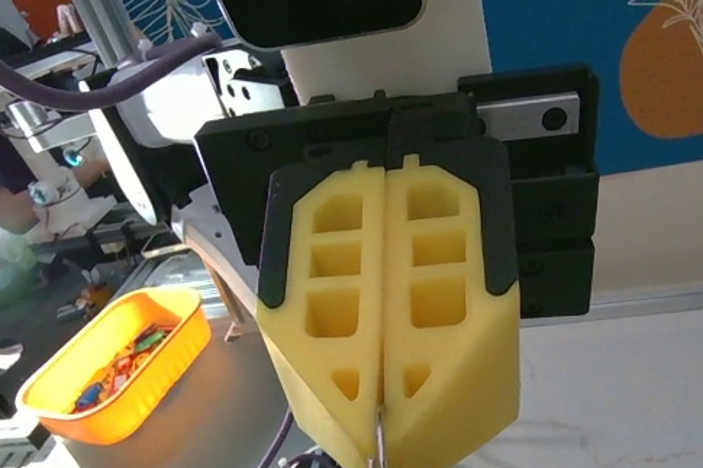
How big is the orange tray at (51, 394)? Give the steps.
Actual size ≈ 24.5 cm
Edges: (53, 432), (195, 291)
Size in pixels = √((195 - 53)² + (432 - 291)²) = 200 px
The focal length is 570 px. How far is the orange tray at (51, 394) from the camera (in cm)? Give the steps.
Distance from the camera = focal length × actual size / size in pixels = 570 × 24.5 / 200 = 69.8 cm
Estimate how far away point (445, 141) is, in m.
0.124
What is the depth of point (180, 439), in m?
0.656
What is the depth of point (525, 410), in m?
0.576
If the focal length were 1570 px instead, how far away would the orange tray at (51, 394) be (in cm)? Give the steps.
Distance from the camera = focal length × actual size / size in pixels = 1570 × 24.5 / 200 = 192.3 cm
